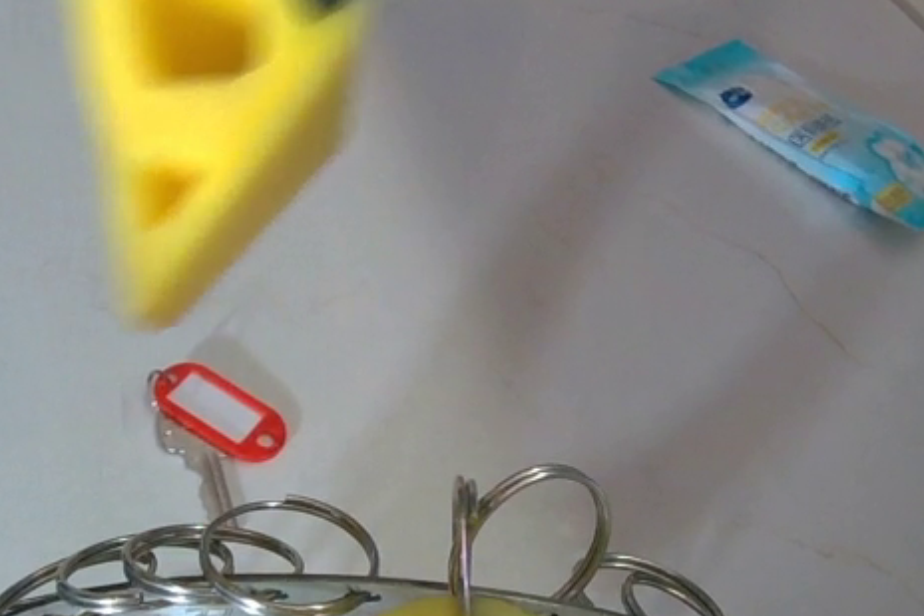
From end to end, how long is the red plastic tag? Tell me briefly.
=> Roughly 50 millimetres at its longest.
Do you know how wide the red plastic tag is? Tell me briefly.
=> It's about 22 millimetres across.
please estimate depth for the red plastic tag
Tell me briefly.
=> 264 millimetres, roughly.
